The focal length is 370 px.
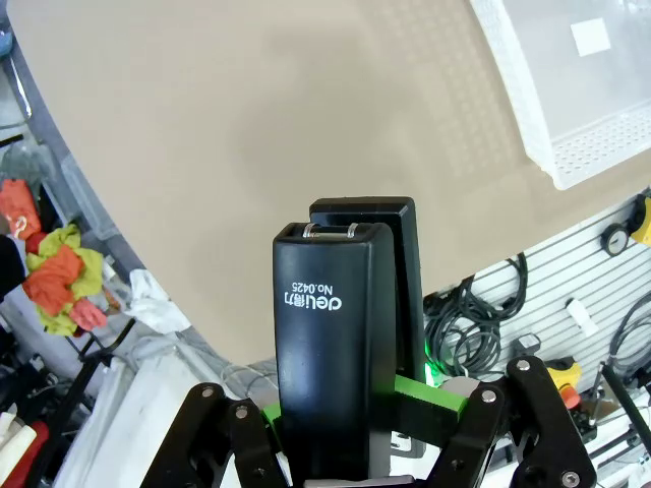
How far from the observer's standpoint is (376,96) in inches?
12.45

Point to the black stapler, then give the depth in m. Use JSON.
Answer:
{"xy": [336, 356], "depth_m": 0.089}

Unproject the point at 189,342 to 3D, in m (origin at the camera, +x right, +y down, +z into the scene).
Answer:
(-0.632, 0.426, 1.594)

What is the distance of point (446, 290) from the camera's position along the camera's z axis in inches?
21.98

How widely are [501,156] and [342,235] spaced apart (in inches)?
12.42

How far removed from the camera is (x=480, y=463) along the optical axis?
0.238ft

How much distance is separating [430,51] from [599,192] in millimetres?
261

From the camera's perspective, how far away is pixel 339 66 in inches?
11.98

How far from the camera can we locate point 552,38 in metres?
0.28

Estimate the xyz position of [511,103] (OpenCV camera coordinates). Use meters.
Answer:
(0.181, -0.144, 0.312)

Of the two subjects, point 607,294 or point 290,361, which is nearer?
point 290,361

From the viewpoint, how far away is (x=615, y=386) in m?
0.50

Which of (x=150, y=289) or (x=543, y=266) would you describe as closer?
(x=543, y=266)

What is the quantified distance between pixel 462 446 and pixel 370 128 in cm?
30.0

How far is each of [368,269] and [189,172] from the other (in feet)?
1.03

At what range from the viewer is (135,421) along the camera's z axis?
4.007 ft

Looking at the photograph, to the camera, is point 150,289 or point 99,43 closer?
point 99,43

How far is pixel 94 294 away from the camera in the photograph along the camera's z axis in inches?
50.72
